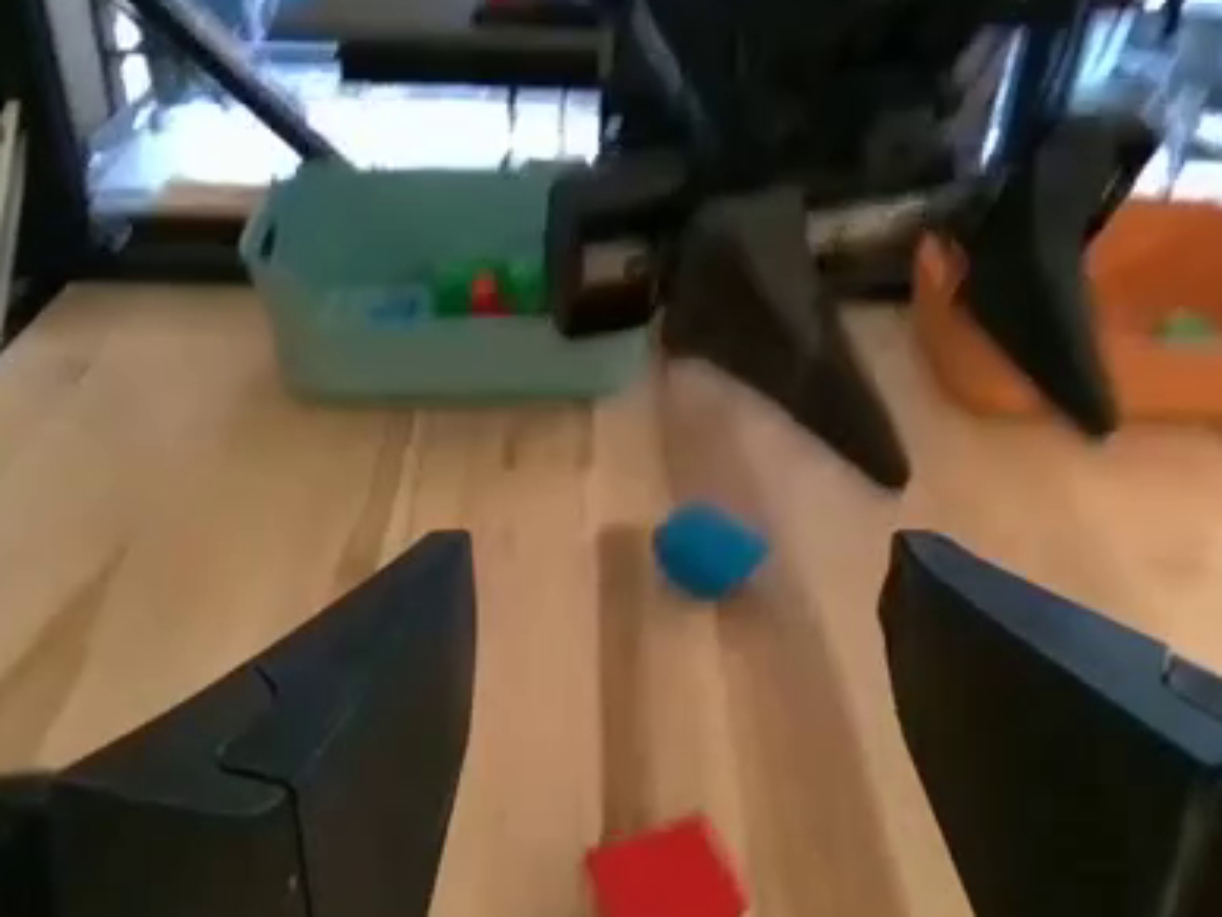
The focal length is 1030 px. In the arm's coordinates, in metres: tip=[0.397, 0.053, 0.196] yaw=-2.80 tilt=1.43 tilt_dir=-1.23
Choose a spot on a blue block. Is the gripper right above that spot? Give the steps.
Blue block: at (710, 549)
Where the gripper would land: below the picture
Error right in the picture ≈ 0.039 m
Error up in the picture ≈ 0.228 m
Picture right, in the arm's axes = (cos(yaw), sin(yaw)) = (cos(-2.80), sin(-2.80)) = (-0.942, -0.335)
Picture up, in the arm's axes = (-sin(yaw), cos(yaw)) = (0.335, -0.942)
Move = error right × picture right + error up × picture up = 0.039 × (-0.942, -0.335) + 0.228 × (0.335, -0.942) = (0.040, -0.228) m
Target = tip + move = (0.397, 0.053) + (0.040, -0.228) = (0.437, -0.175) m
Length of the move = √(0.040² + (-0.228)²) = 0.231 m
Lined up (within 0.02 m)? 0.231 ≥ 0.02, so no
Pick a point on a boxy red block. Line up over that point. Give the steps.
Boxy red block: at (669, 887)
Where the gripper would land: below the picture
Error right in the picture ≈ 0.016 m
Error up in the picture ≈ 0.090 m
Picture right, in the arm's axes = (cos(yaw), sin(yaw)) = (cos(-2.80), sin(-2.80)) = (-0.942, -0.335)
Picture up, in the arm's axes = (-sin(yaw), cos(yaw)) = (0.335, -0.942)
Move = error right × picture right + error up × picture up = 0.016 × (-0.942, -0.335) + 0.090 × (0.335, -0.942) = (0.015, -0.090) m
Target = tip + move = (0.397, 0.053) + (0.015, -0.090) = (0.412, -0.037) m
Length of the move = √(0.015² + (-0.090)²) = 0.091 m
Lined up before moving (within 0.02 m)? 0.091 ≥ 0.02, so no
